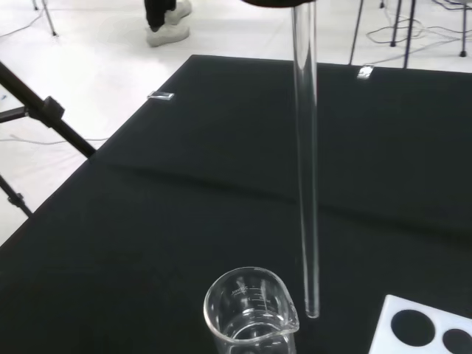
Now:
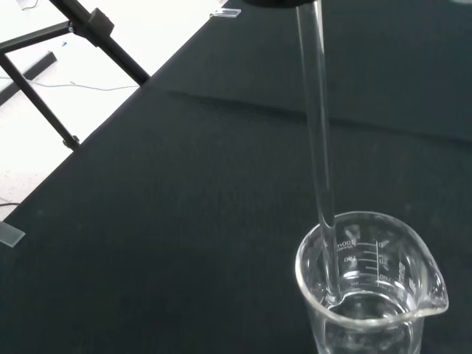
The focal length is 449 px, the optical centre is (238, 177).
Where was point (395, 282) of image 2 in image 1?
[277, 315]
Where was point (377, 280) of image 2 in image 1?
[265, 314]
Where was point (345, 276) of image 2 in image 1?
[243, 313]
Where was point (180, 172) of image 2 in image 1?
[122, 235]
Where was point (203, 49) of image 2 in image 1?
[141, 127]
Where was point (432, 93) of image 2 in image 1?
[317, 168]
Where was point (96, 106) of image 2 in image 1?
[38, 160]
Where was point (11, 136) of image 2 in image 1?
out of view
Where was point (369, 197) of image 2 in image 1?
[269, 251]
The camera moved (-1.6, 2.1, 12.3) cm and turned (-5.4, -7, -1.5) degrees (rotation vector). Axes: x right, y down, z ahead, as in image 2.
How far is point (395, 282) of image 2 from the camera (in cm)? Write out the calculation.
Match in image 1: (277, 315)
Lens distortion: small
Without the rotation = (277, 315) rotated by (5.4, 7, 1.5) degrees = (328, 273)
Disparity in x = 328 − 395 = -67 px
Pixels from centre = 328 − 238 = 90 px
Depth = (focal length × move right − pixels from centre × move ahead) / disparity = (449 × (-1.6) − 90 × 12.3) / (-67) = (-718.4 − 1107) / (-67) = -1825.4 / (-67) = 27.2 cm
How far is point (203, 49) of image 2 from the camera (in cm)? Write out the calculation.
Match in image 1: (141, 127)
Lens distortion: small
Without the rotation = (141, 127) rotated by (5.4, 7, 1.5) degrees = (198, 83)
Disparity in y = 83 − 49 = 34 px
Pixels from centre = 83 − 177 = -94 px
Depth = (focal length × move down − pixels from centre × move ahead) / disparity = (449 × 2.1 − (-94) × 12.3) / 34 = (942.9 − (-1156.2)) / 34 = 2099.1 / 34 = 61.7 cm
